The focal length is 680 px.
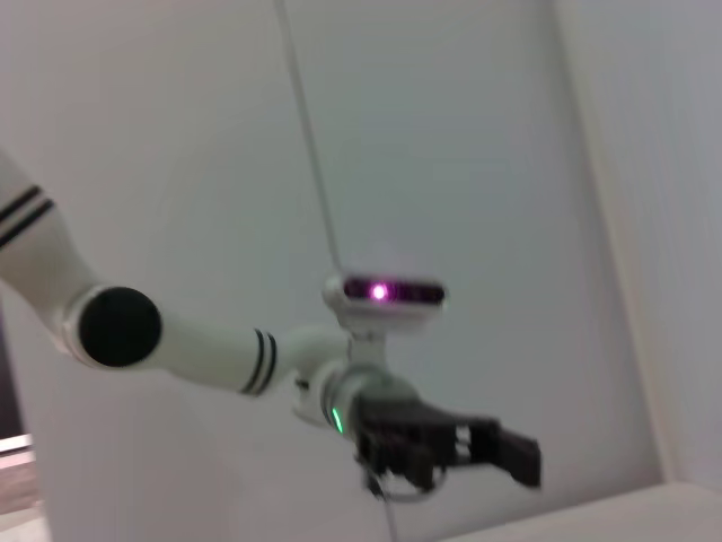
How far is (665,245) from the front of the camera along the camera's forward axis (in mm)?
793

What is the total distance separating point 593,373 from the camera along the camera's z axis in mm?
873

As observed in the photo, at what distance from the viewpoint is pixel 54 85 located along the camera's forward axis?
0.757 meters

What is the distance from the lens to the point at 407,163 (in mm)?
825

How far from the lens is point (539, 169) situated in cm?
85.6

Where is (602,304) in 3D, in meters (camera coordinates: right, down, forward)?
(0.298, 0.040, 0.873)

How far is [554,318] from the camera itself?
0.862 meters

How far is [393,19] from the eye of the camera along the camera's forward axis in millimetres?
821

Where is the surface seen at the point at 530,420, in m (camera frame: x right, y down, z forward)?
(0.203, 0.186, 0.861)

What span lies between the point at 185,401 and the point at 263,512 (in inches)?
6.25

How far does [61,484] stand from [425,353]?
436 mm

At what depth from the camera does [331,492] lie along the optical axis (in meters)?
0.816

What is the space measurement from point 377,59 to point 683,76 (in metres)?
0.336

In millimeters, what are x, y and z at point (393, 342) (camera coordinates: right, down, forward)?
(30, 85, 825)

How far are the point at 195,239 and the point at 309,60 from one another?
0.248m

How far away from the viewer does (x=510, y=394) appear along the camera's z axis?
855 mm

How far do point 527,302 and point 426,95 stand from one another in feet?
0.930

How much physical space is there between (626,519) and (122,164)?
2.298 feet
